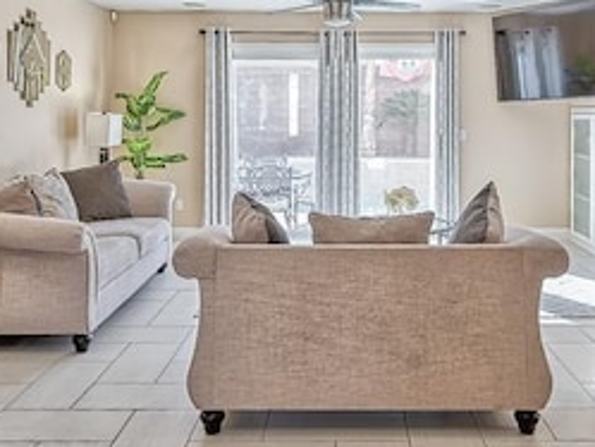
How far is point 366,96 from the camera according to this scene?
776cm

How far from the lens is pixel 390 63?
7679mm

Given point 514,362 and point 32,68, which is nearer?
point 514,362

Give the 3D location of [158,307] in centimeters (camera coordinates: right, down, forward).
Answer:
(-99, 57, 541)

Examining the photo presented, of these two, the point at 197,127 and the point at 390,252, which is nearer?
the point at 390,252

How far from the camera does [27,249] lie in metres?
4.31

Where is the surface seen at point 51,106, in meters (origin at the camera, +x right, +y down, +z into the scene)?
(-2.14, -1.04, 6.35)

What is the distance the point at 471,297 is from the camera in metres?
3.19

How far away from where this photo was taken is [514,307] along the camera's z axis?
3192 millimetres

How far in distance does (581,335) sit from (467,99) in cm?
364

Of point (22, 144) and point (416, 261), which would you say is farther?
point (22, 144)

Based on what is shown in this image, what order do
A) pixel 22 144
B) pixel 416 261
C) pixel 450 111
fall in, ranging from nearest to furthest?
pixel 416 261 < pixel 22 144 < pixel 450 111

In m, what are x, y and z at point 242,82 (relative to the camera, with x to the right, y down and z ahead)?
(-0.59, -1.56, 7.79)

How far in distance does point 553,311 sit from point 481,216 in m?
2.07

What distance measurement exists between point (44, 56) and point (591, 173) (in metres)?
5.21

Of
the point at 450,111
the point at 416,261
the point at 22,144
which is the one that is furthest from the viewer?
the point at 450,111

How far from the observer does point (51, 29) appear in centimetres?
623

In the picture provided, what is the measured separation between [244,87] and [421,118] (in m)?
1.96

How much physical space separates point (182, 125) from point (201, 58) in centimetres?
75

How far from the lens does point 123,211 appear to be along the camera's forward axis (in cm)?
604

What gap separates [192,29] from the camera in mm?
7603

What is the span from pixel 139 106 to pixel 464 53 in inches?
136

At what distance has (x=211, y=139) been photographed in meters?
7.65
